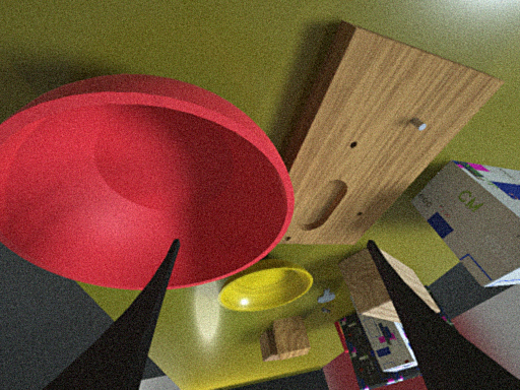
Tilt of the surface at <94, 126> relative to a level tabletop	38°
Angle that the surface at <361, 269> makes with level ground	90°
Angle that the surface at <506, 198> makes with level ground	90°
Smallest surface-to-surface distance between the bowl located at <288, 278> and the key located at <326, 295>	8 cm
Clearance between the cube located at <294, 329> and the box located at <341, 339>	9 cm
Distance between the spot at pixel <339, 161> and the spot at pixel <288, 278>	18 cm
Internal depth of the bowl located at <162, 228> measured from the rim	5 cm
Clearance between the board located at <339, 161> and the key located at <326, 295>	14 cm
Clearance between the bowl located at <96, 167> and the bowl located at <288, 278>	6 cm
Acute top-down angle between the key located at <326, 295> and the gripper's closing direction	80°
